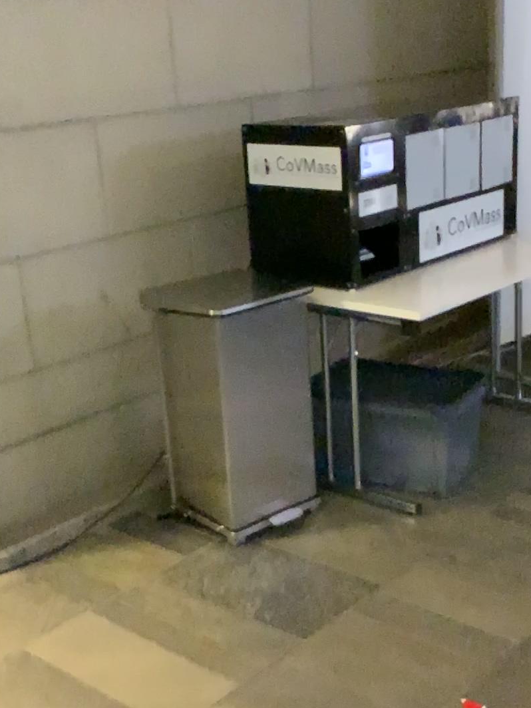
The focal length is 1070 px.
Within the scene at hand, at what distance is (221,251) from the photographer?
4094mm

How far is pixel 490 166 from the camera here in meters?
3.92

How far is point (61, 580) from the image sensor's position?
3.20 m

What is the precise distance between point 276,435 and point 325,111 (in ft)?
5.48

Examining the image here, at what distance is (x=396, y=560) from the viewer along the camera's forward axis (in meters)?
3.16

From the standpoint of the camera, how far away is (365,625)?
283cm

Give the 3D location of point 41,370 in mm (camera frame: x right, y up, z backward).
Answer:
(-750, -58, -3617)

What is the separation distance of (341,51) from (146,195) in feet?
4.12

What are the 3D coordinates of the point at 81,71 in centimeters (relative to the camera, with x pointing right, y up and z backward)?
(-60, 93, -356)

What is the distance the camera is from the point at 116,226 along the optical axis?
12.4 ft

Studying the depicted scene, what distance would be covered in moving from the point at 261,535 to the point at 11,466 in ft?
2.91

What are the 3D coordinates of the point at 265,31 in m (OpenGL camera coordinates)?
(0.00, 1.25, -4.20)

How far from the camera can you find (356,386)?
367cm

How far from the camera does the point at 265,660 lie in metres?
2.71

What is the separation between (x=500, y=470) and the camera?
375 cm
